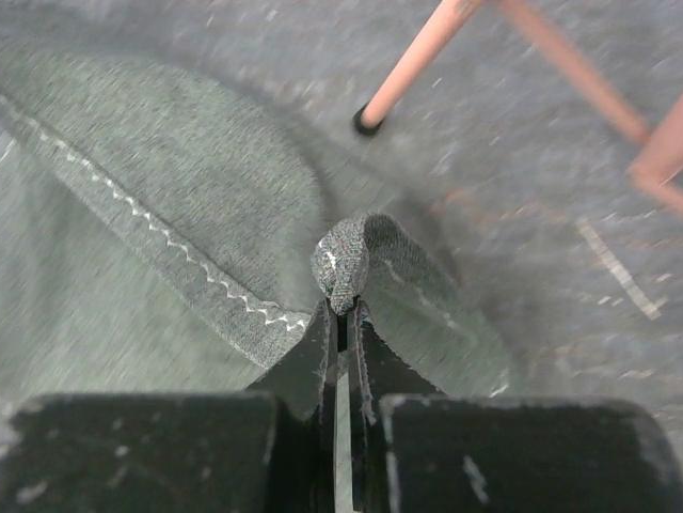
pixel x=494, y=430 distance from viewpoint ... 0.032 meters
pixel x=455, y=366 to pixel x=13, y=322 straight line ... 0.351 meters
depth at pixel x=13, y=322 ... 0.376 meters
